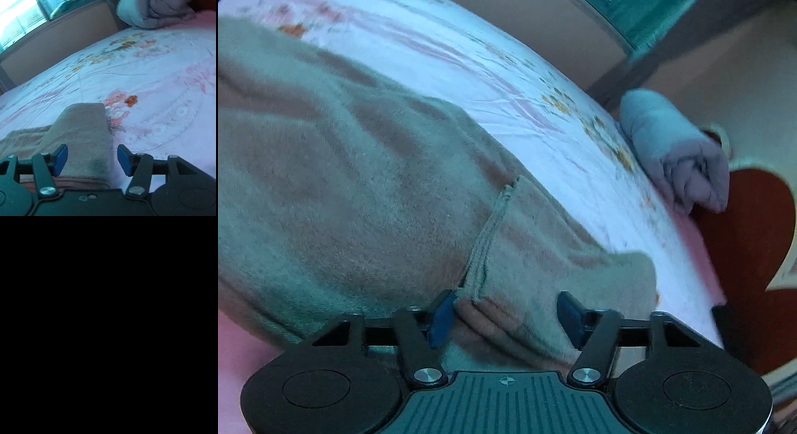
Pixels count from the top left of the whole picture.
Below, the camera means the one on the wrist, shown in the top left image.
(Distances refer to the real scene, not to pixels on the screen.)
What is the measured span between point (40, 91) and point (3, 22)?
5.051 feet

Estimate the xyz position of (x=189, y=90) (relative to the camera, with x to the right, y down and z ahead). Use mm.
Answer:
(150, -32, 245)

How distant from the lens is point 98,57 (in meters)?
0.69

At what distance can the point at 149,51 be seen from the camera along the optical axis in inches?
19.37

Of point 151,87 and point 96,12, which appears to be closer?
point 151,87

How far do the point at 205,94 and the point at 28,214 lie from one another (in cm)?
27.6

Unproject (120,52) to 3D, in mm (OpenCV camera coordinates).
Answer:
(56, -235, 604)

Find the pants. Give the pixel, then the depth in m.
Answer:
(84, 130), 0.200 m

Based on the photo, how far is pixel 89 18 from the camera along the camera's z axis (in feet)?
4.77

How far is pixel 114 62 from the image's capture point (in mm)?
526

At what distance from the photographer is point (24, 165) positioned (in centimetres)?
8.1

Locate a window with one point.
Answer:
(15,13)

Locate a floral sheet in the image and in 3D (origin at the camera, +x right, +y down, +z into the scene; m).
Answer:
(167, 80), at (0.126, -0.059, 0.300)

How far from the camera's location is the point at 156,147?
0.19 m

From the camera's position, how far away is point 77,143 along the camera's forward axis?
7.13 inches

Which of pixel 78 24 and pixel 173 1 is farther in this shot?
pixel 78 24

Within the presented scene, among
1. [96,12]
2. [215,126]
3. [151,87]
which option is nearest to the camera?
[215,126]

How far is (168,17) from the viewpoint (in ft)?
2.33

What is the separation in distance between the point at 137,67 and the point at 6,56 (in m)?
1.71

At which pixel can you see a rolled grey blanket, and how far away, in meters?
(157, 3), 0.654 meters

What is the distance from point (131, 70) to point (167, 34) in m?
0.35
